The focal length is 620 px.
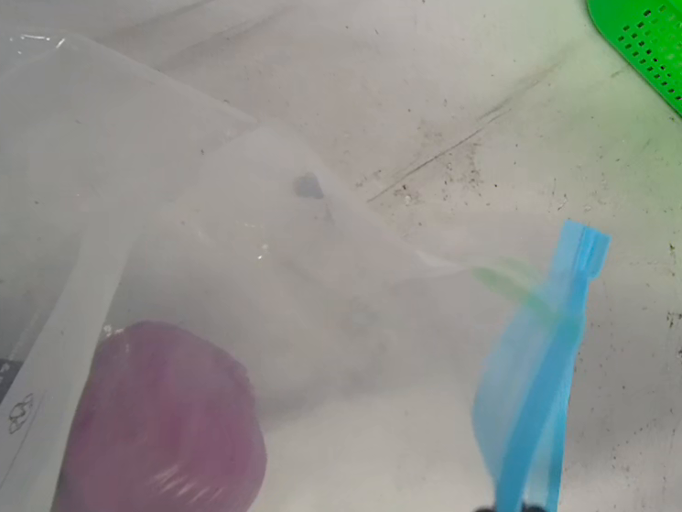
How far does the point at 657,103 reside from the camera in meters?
0.41

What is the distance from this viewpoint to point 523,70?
38.2cm

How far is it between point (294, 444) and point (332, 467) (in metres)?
0.02

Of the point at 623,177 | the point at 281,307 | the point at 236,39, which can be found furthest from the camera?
the point at 623,177

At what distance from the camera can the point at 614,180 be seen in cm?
38.4

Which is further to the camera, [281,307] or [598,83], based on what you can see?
[598,83]

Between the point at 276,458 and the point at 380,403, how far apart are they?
2.02 inches

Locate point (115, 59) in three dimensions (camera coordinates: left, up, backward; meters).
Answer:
(0.100, 0.088, -0.324)

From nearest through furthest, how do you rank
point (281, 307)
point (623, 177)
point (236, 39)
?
point (281, 307) → point (236, 39) → point (623, 177)

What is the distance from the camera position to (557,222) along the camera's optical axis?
365 millimetres

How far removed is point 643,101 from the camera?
0.41 m

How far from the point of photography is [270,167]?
1.084ft

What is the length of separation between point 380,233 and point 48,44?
169 millimetres

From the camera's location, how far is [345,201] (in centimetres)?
33.6

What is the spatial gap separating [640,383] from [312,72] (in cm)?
25.9

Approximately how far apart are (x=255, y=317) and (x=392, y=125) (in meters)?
0.12

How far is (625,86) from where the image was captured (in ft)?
1.32

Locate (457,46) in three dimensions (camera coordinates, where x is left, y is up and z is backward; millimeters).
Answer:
(-72, 122, -373)

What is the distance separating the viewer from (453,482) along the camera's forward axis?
31.9 cm

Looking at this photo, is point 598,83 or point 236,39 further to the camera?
point 598,83

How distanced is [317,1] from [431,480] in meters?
0.25

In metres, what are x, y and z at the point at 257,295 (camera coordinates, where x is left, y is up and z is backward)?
(0.035, -0.016, -0.316)
